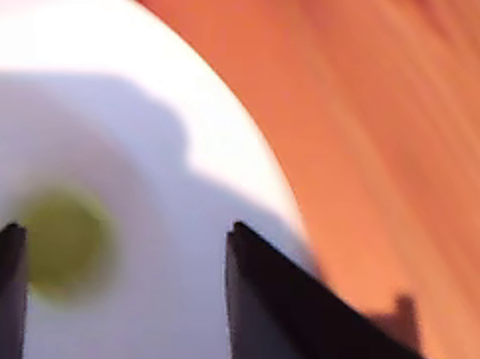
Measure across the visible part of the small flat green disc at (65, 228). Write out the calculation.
True size ≈ 3.0 cm
Edges: (57, 187), (79, 297)
Apparent size = √((79 - 57)² + (297 - 187)²) = 112 px
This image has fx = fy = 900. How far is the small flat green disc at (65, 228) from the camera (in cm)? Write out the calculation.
Depth = focal length · true size / apparent size = 900 · 3.0 / 112 = 24.1 cm
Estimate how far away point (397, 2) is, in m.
0.286
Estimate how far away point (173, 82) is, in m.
0.253
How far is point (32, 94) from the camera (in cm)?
25.8
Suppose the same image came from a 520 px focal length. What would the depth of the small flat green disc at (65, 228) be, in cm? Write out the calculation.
Depth = focal length · true size / apparent size = 520 · 3.0 / 112 = 13.9 cm
